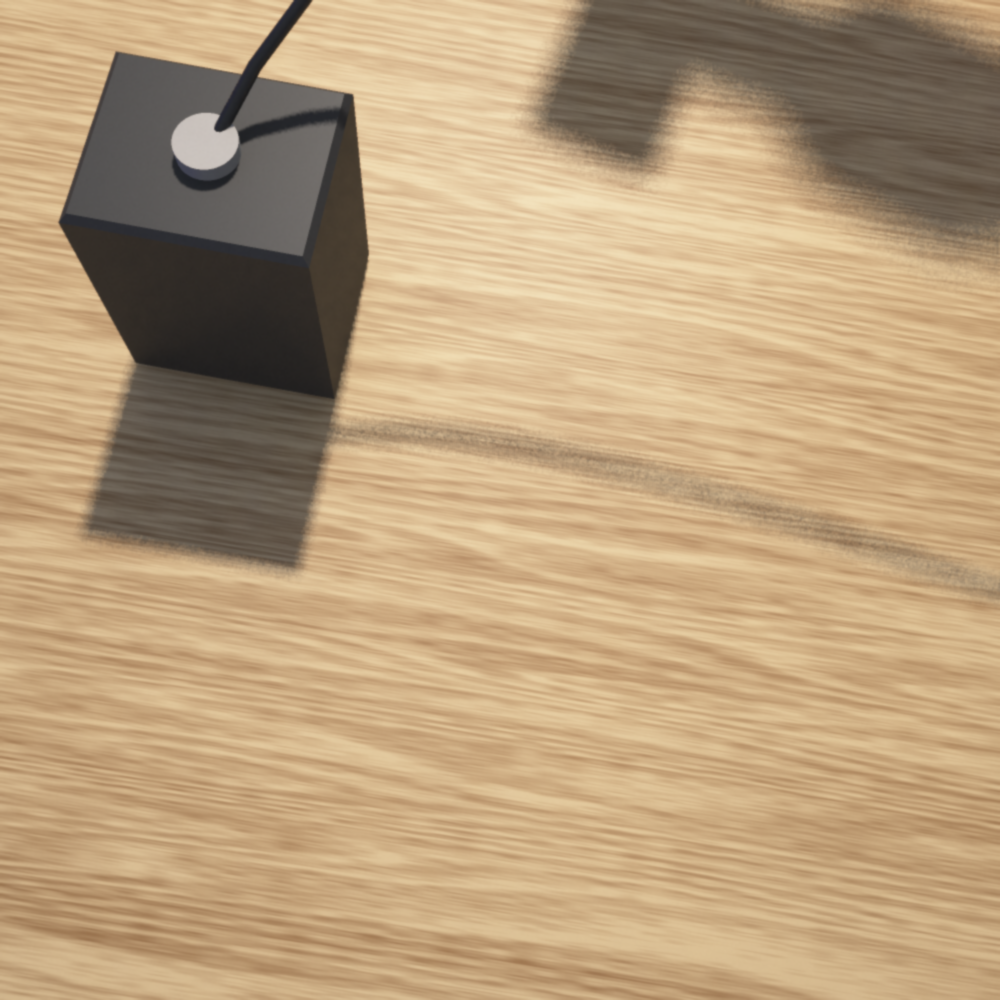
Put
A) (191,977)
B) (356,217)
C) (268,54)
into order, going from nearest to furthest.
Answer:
(268,54)
(191,977)
(356,217)

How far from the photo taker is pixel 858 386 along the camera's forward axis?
0.408 meters

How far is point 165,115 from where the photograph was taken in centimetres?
32.3

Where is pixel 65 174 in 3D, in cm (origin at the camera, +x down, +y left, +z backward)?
(-11.2, 15.0, -41.8)

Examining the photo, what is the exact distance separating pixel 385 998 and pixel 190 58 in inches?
12.75

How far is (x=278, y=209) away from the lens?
316 millimetres

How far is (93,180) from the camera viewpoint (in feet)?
1.035

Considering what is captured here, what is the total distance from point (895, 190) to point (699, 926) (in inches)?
10.34

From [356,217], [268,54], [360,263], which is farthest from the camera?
[360,263]

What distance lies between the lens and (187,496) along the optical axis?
1.259ft

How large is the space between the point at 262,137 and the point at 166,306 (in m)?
0.059

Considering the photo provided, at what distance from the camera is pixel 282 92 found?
0.327 metres

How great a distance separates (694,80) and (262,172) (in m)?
0.195

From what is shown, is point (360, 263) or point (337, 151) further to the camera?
point (360, 263)

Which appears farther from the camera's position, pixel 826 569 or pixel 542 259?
pixel 542 259

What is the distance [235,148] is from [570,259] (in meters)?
0.139

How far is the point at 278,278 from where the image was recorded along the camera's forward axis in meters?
0.321

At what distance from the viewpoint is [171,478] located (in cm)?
38.5

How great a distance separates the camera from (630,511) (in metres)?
0.390

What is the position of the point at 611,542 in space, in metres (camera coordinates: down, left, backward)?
(0.014, -0.036, -0.386)

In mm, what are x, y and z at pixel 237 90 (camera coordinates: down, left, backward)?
(-106, 68, -312)

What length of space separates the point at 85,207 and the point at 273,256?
0.050 m

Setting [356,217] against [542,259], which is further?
[542,259]
